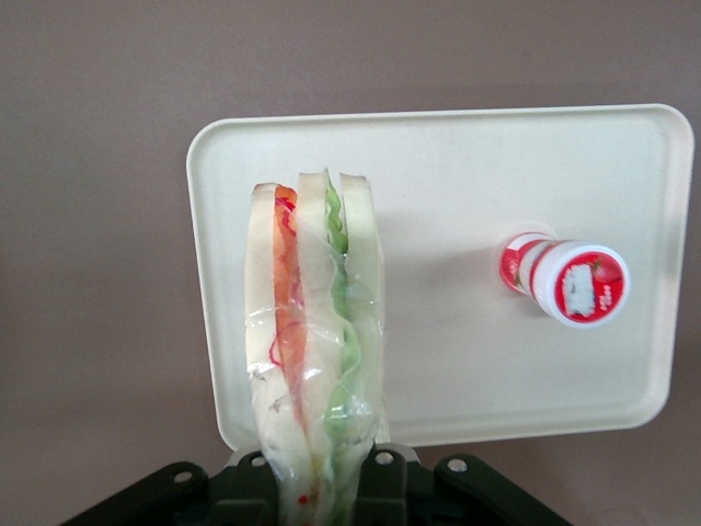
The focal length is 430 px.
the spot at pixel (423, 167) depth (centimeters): 31.9
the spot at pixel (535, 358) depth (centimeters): 35.4
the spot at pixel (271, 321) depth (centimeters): 13.1
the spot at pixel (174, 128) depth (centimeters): 30.5
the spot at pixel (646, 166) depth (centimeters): 32.9
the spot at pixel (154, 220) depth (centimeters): 31.7
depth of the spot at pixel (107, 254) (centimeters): 31.9
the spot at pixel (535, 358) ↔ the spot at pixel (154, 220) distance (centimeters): 32.2
